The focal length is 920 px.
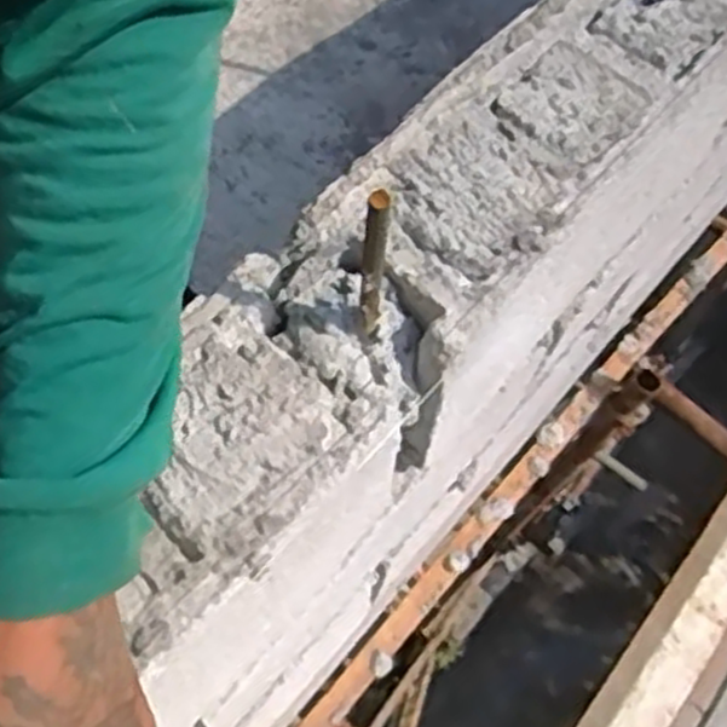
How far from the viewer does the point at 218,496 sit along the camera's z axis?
0.473 metres

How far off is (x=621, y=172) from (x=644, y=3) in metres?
0.159

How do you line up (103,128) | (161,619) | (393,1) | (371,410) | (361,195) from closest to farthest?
(103,128)
(161,619)
(371,410)
(361,195)
(393,1)

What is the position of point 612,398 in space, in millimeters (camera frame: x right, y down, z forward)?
(410, 55, 1527)

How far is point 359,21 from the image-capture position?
1.402m

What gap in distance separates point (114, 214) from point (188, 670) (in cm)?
27.8

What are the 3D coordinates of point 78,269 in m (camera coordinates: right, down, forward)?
(-0.094, -0.032, 0.304)

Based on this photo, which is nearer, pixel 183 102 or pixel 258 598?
pixel 183 102

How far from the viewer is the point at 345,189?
0.544m

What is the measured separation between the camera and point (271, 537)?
0.464 metres

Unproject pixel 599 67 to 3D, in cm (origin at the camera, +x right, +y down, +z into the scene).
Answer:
(15.9, -20.0, 60.1)

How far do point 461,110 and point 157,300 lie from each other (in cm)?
31.7

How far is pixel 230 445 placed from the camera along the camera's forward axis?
48.0 centimetres

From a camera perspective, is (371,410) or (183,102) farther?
(371,410)

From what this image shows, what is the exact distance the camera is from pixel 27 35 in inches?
10.88

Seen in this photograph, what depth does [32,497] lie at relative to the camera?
319 mm

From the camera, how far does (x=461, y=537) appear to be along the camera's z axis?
56.79 inches

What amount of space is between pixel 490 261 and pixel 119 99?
0.290 metres

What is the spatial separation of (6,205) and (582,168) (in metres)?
0.367

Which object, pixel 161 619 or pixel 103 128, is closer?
pixel 103 128

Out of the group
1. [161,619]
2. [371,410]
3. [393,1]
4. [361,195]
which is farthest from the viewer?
[393,1]

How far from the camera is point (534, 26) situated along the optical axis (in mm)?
606

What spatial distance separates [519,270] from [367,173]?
0.108 m
